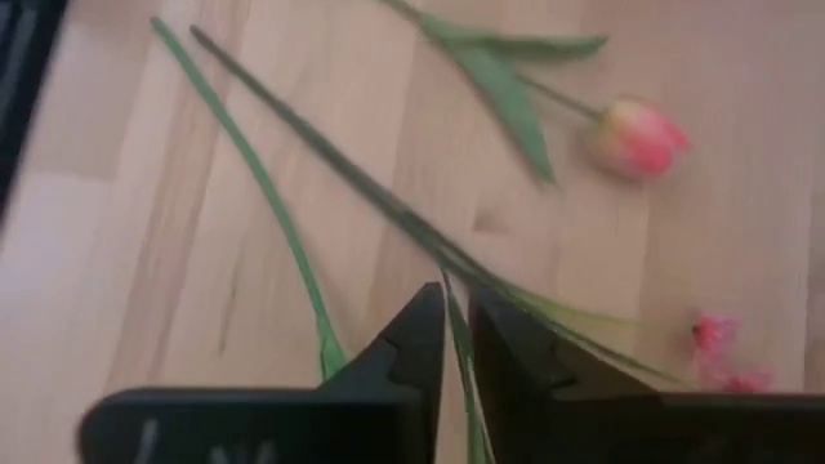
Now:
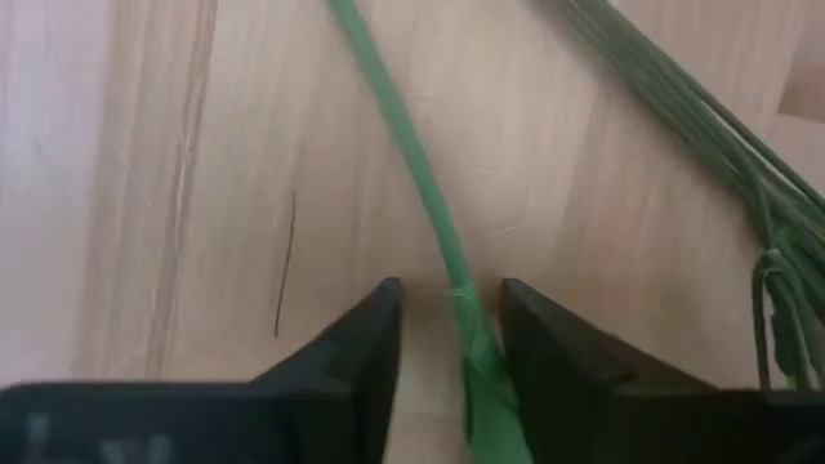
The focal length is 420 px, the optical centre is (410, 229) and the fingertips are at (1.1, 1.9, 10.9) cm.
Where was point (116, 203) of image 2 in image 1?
[150, 278]
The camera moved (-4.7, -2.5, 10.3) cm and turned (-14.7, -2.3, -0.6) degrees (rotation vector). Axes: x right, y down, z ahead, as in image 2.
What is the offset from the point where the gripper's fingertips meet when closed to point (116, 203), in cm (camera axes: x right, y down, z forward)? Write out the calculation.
Match in image 1: (150, 278)
Lens distortion: too large to triangulate
Estimated depth: about 9.8 cm
Right of the camera = (x - centre x) * depth / focal length = (116 - 410) * 9.8 / 420 = -6.9 cm
Down from the camera = (y - centre y) * depth / focal length = (203 - 229) * 9.8 / 420 = -0.6 cm
From the fingertips = (right, down, depth) - fingertips = (-6.9, -0.6, 9.8) - (1.1, 1.9, 10.9) = (-8.0, -2.5, -1.1) cm
If I closed now, would that point be between the fingertips? no
